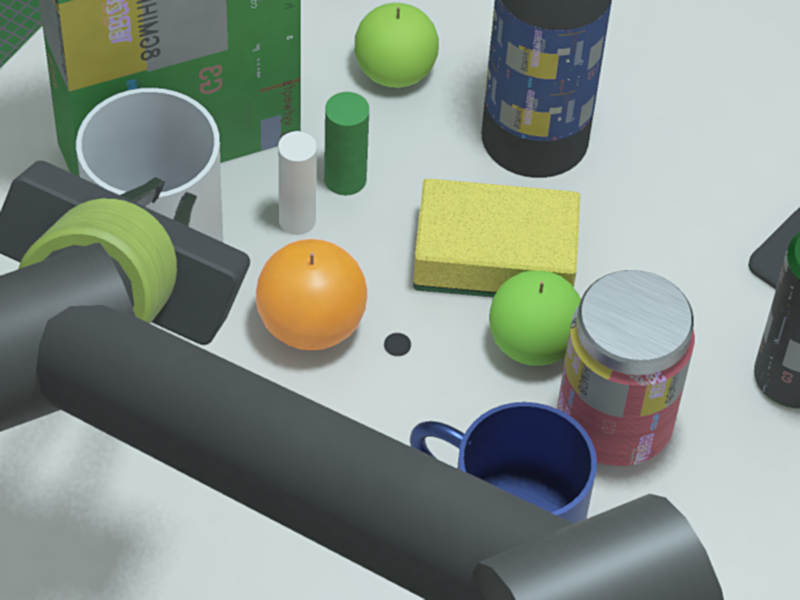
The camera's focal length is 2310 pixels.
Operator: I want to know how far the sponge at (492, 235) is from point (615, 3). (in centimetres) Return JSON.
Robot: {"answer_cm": 27}
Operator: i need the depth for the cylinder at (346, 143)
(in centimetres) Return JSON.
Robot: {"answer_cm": 153}
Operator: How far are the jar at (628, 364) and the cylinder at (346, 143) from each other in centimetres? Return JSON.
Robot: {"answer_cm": 28}
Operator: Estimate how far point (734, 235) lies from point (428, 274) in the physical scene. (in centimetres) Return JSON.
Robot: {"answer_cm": 22}
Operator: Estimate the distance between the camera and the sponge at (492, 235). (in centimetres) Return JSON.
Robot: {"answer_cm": 152}
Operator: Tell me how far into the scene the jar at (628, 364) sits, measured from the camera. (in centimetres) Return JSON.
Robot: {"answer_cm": 137}
